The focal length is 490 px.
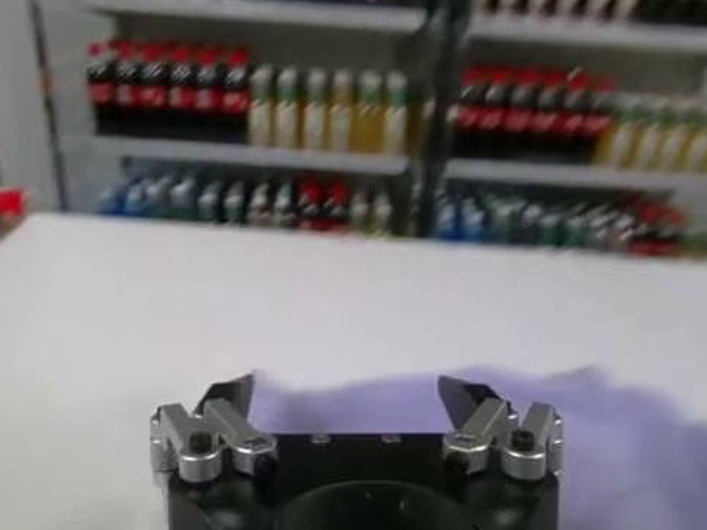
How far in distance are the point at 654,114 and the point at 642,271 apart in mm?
988

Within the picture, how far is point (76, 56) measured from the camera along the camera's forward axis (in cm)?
122.2

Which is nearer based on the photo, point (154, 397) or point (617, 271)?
point (154, 397)

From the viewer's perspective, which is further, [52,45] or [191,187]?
[191,187]

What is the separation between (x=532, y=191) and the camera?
1.64m

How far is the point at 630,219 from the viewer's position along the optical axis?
1.50m

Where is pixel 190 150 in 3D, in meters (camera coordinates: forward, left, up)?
(1.272, 0.435, 0.305)

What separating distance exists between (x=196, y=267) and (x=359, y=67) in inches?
48.68

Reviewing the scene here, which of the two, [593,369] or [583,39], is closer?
[593,369]

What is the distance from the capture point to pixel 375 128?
52.43 inches

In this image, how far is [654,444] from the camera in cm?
33.5

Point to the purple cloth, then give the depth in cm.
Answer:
(614,434), 34.0 cm

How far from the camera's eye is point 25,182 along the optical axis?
1949 millimetres

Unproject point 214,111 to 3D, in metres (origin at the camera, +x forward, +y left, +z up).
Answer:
(1.281, 0.373, 0.408)

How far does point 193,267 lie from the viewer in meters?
0.50

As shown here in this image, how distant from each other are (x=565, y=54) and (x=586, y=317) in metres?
1.39

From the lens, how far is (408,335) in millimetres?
425

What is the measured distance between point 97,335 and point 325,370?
0.19 m
